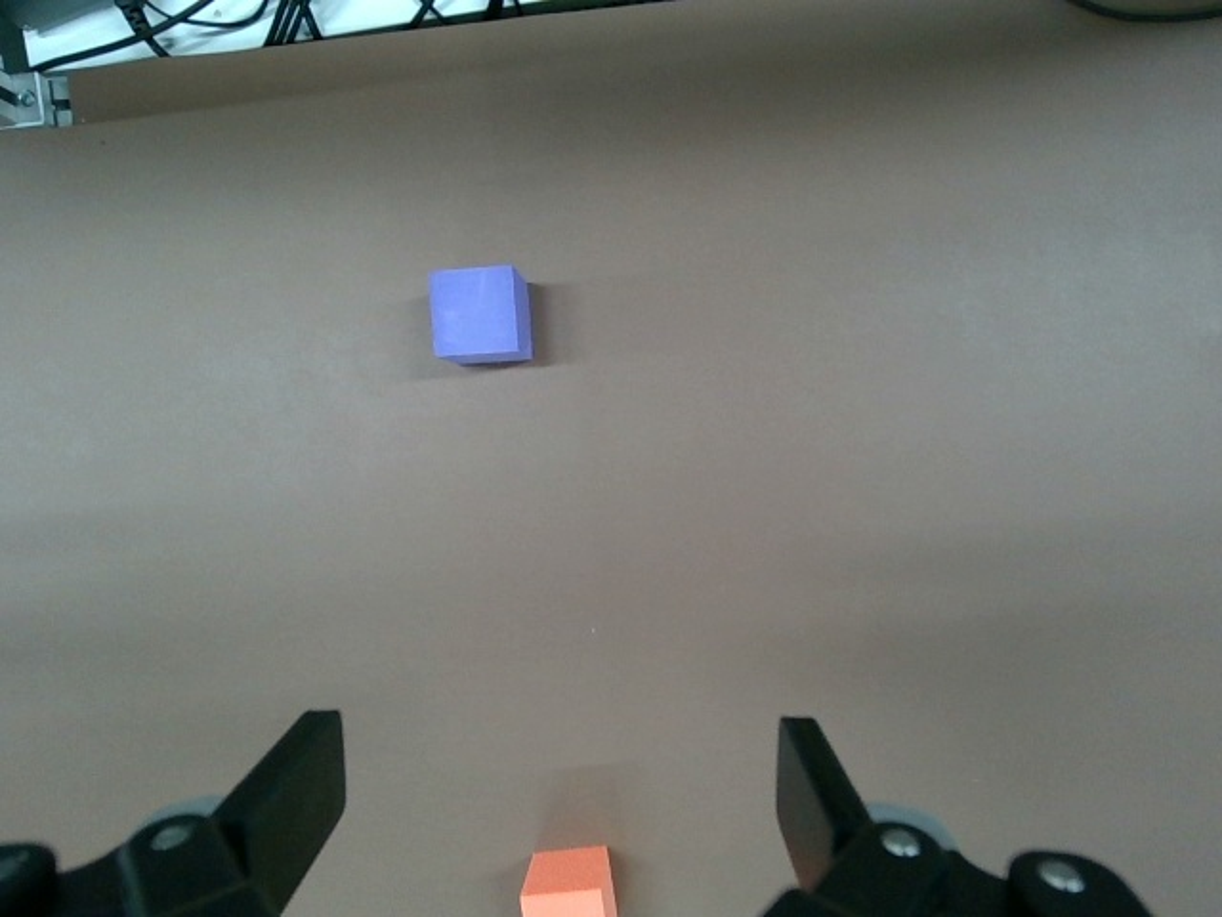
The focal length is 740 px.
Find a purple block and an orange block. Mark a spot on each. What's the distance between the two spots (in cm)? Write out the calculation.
Purple block: at (480, 316), depth ≈ 51.3 cm
Orange block: at (568, 881), depth ≈ 55.2 cm
Difference in the image plane ≈ 42.1 cm
Depth difference = 55.2 - 51.3 = 3.9 cm
Total distance = √(difference in the image plane² + depth difference²) = √(42.1² + 3.9²) = 42.3 cm
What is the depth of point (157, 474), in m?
0.593
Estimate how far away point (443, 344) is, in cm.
51.5
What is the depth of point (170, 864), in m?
0.099
